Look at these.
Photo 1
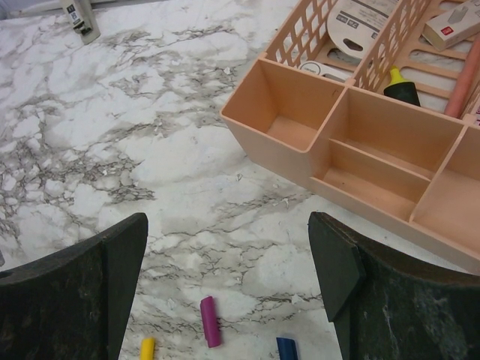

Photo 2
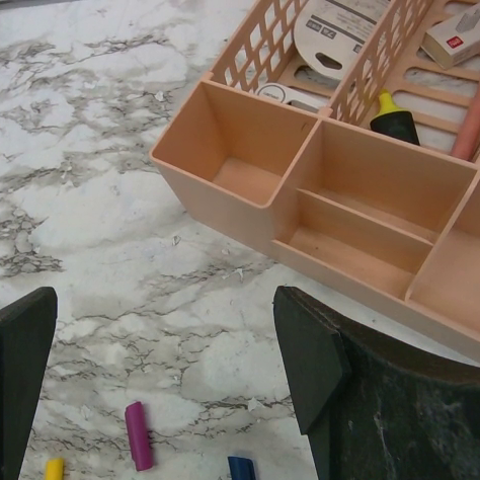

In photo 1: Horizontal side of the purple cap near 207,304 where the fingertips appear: right
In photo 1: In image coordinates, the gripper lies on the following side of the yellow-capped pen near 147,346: right.
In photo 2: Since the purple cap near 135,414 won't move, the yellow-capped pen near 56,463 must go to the right in the image to meet it.
